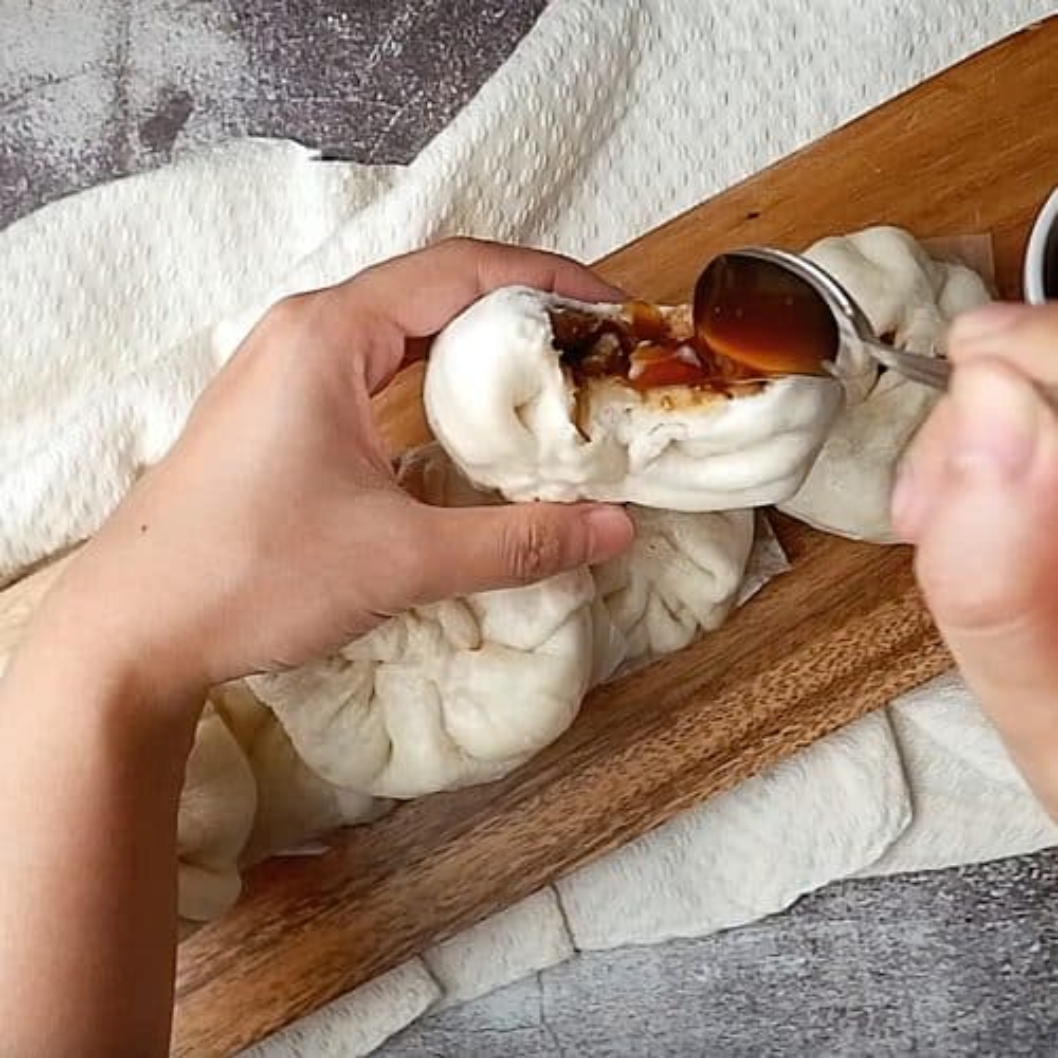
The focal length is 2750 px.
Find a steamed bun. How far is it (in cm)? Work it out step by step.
Location: (441, 678)
Edge pixels: (305, 762), (589, 585)
Apparent span = sqrt((589 - 305)^2 + (762 - 585)^2) = 335 px
Real span ≈ 8.1 cm
Depth = focal length * real span / apparent span = 2750 * 8.1 / 335 = 66.5 cm
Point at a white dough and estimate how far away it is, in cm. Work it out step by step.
Location: (623, 424)
Edge pixels: (428, 381), (809, 462)
Apparent span = sqrt((809 - 428)^2 + (462 - 381)^2) = 390 px
Real span ≈ 8.8 cm
Depth = focal length * real span / apparent span = 2750 * 8.8 / 390 = 62.1 cm
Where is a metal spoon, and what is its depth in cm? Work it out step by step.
Location: (792, 318)
Edge pixels: (697, 284), (949, 373)
Apparent span = sqrt((949 - 697)^2 + (373 - 284)^2) = 267 px
Real span ≈ 6.0 cm
Depth = focal length * real span / apparent span = 2750 * 6.0 / 267 = 61.8 cm
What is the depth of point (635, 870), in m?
0.75
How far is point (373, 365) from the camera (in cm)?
64.4
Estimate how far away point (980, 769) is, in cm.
74.2
